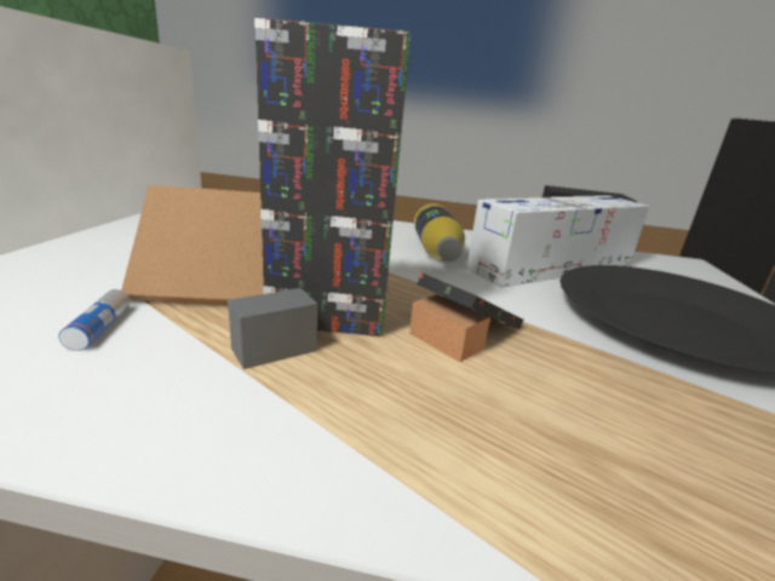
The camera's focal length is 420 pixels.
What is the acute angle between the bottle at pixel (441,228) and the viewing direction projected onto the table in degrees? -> 6°
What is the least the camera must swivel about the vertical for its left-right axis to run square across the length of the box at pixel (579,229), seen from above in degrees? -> 59°
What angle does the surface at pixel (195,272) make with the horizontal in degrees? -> 45°
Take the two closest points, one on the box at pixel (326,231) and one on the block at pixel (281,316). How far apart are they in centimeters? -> 0.8 centimeters
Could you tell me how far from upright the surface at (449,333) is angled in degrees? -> 0°
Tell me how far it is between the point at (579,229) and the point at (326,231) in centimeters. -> 35.9 centimeters
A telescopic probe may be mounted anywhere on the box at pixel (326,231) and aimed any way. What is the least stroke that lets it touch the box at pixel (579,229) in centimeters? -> 17.3 centimeters
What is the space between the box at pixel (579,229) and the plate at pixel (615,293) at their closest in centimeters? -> 1.6 centimeters
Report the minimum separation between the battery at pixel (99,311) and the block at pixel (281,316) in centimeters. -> 10.0 centimeters
